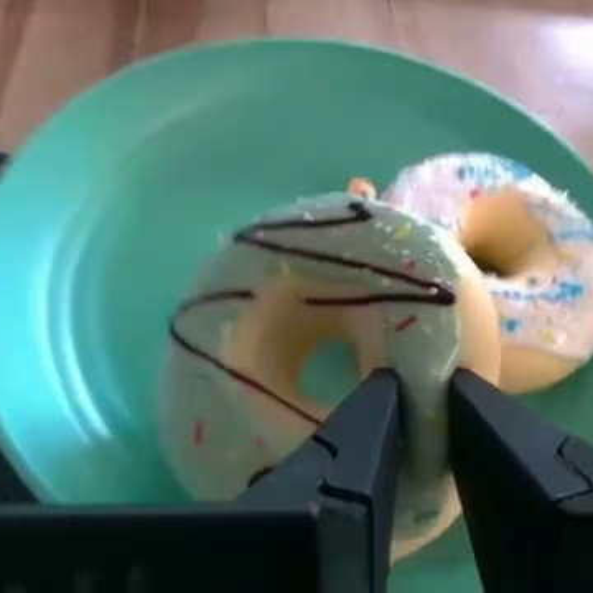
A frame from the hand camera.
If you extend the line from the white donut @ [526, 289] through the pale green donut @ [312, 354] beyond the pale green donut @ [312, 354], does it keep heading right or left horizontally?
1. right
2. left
2.
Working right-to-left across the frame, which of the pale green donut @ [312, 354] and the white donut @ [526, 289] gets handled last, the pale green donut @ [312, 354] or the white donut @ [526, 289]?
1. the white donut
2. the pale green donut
2.
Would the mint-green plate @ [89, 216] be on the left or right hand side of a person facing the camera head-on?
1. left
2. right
2.
